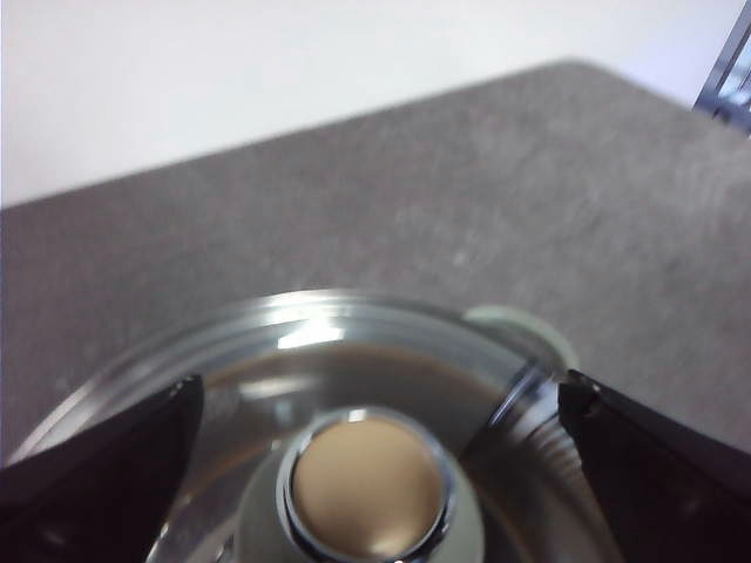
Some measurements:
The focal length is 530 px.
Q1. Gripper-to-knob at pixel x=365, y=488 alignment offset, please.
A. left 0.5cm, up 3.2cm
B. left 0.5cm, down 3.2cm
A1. B

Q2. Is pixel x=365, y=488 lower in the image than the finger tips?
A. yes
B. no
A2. A

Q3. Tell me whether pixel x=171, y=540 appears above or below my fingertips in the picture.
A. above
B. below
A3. B

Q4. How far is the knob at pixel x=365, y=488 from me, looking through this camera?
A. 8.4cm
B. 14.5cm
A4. B

